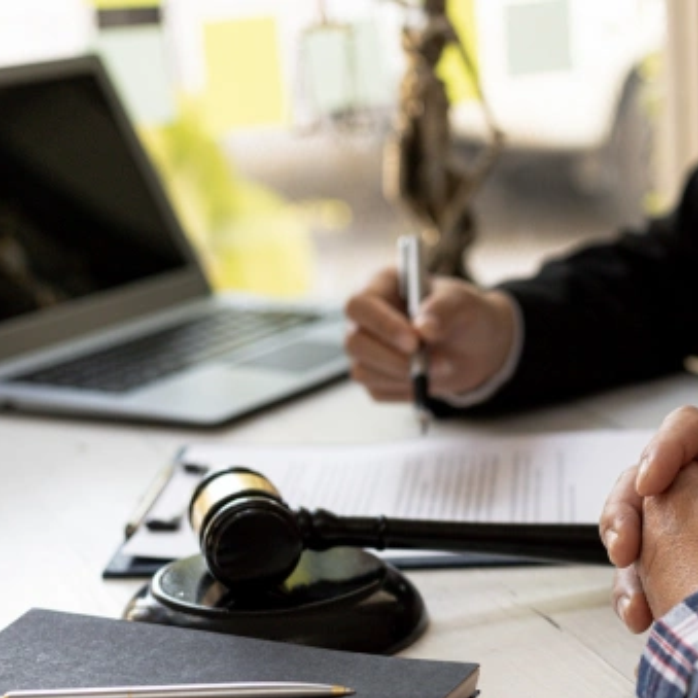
depth of the white document
In meters, please. Reply in plain English.
=> From where the picture was taken, the white document is about 1.16 meters away.
depth of the laptop keyboard
In meters, please. Reply in plain English.
=> From where the picture was taken, the laptop keyboard is about 1.43 meters away.
depth of the spot at pixel [371, 353]
In meters, please. Reply in plain English.
=> From where the picture was taken, the spot at pixel [371, 353] is about 1.27 meters away.
depth of the spot at pixel [546, 620]
In meters, please. Reply in plain English.
=> From where the picture was taken, the spot at pixel [546, 620] is about 1.02 meters away.
depth of the spot at pixel [141, 48]
In meters, please. Reply in plain English.
=> From where the picture was taken, the spot at pixel [141, 48] is about 1.76 meters away.
depth of the spot at pixel [7, 176]
In meters, please. Reply in plain English.
=> From where the picture was taken, the spot at pixel [7, 176] is about 1.43 meters away.
